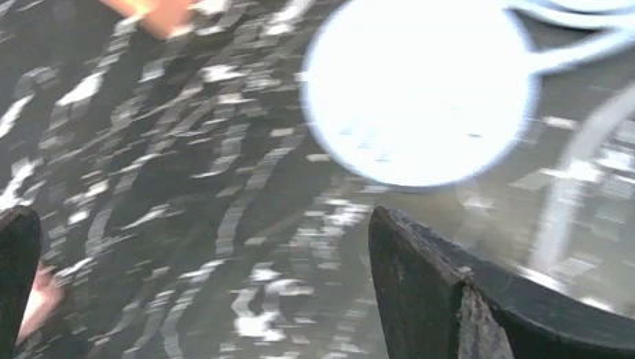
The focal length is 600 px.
Q: i need the depth for the point at (x=156, y=329)
Give it in metres. A rough figure will do.
A: 0.36 metres
Q: I'd like the distance from the camera to the point at (x=599, y=198). Give it in metres. A rough figure will do.
A: 0.31 metres
Q: closest to cam between the point at (x=241, y=330) and the point at (x=32, y=83)?
A: The point at (x=241, y=330)
Q: depth from camera for the point at (x=446, y=226)
Give it in metres. A rough figure will do.
A: 0.33 metres
Q: How far from the point at (x=241, y=330) is the point at (x=156, y=329)? Give it in metres. A rough figure will do.
A: 0.06 metres
